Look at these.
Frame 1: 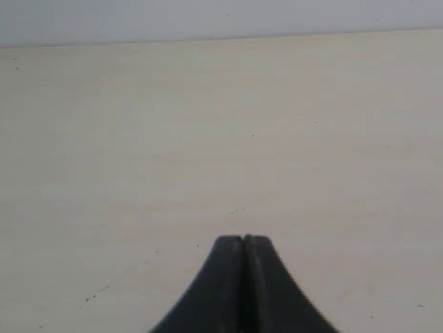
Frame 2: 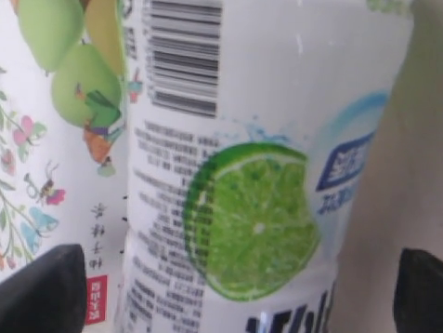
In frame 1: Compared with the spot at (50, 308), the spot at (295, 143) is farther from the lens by 5 inches.
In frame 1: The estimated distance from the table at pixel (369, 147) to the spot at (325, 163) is 2 inches.
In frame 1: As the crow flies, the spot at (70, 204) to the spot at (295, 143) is 8 inches.
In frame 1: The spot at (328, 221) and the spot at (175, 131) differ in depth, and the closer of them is the spot at (328, 221).
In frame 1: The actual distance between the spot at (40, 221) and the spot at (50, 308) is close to 4 inches.
